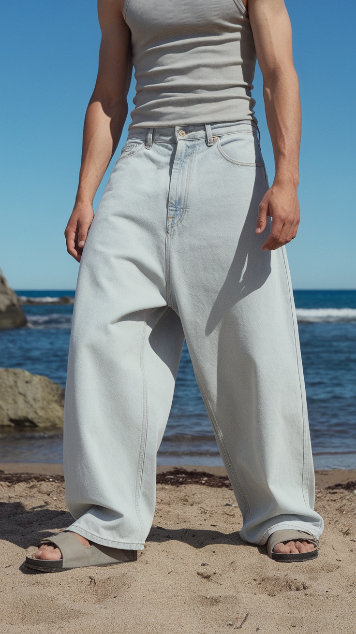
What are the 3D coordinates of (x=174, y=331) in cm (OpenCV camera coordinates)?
(-1, 5, 200)

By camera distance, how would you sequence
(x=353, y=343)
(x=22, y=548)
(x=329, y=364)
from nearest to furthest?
(x=22, y=548) → (x=329, y=364) → (x=353, y=343)

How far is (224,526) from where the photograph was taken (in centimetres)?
232

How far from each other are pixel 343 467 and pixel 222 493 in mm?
1634

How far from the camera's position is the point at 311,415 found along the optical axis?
648 centimetres

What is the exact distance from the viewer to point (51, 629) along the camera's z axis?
1408mm

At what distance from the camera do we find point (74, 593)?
5.24ft

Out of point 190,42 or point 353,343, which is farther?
point 353,343

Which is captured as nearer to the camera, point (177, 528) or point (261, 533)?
point (261, 533)

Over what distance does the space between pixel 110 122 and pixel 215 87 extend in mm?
423

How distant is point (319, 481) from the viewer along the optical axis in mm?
3625

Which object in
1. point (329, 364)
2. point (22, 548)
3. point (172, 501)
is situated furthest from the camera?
point (329, 364)

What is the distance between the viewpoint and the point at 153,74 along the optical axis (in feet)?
6.27

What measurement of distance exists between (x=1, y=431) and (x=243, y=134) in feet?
15.0

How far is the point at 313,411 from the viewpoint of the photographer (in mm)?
6617

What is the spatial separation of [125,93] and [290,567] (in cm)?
169

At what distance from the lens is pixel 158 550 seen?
1.93 m

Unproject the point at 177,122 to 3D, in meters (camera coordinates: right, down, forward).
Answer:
(0.00, -0.62, 1.87)

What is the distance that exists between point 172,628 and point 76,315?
0.89 m

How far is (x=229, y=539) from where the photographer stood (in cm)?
207

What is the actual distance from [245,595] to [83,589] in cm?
45

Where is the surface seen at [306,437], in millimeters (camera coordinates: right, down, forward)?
(415, 388, 1896)

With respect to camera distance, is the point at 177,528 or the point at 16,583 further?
the point at 177,528
